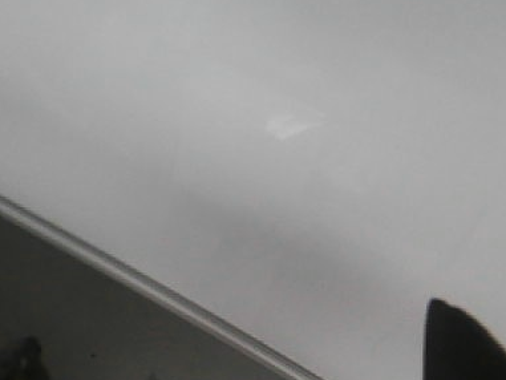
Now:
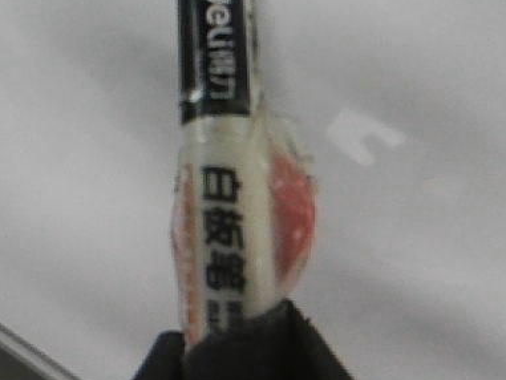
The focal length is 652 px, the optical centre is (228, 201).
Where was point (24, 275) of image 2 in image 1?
[8, 130]
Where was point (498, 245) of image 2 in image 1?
[291, 36]
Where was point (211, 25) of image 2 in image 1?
out of view
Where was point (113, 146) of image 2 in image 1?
[75, 9]
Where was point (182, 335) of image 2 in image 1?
on the gripper
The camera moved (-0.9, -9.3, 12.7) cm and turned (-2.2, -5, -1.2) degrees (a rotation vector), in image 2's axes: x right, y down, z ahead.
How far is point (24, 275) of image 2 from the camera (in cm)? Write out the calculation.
Same point in image 1: (8, 130)
Lens distortion: small
Without the rotation = (8, 130) rotated by (2.2, 5, 1.2) degrees = (71, 103)
Shift in y = 103 − 275 = -172 px
Pixels from centre = 103 − 201 = -98 px
Depth = (focal length × move down − pixels from centre × move ahead) ÷ shift = (652 × (-9.3) − (-98) × 12.7) ÷ (-172) = (-6063.6 − (-1244.6)) ÷ (-172) = -4819 ÷ (-172) = 28.0 cm
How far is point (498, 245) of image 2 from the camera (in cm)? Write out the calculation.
Same point in image 1: (291, 36)
Lens distortion: small
Without the rotation = (291, 36) rotated by (2.2, 5, 1.2) degrees = (354, 9)
Shift in y = 9 − 245 = -236 px
Pixels from centre = 9 − 201 = -192 px
Depth = (focal length × move down − pixels from centre × move ahead) ÷ shift = (652 × (-9.3) − (-192) × 12.7) ÷ (-236) = (-6063.6 − (-2438.4)) ÷ (-236) = -3625.2 ÷ (-236) = 15.4 cm
